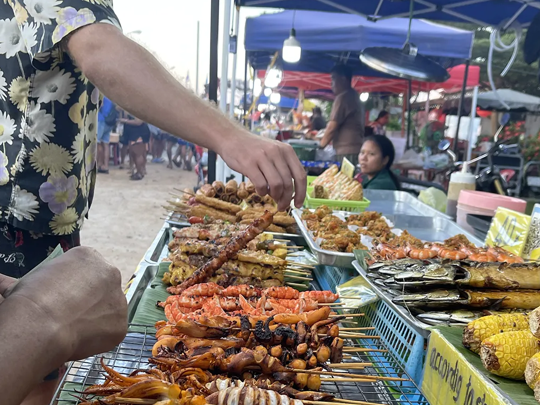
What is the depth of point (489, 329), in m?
1.701
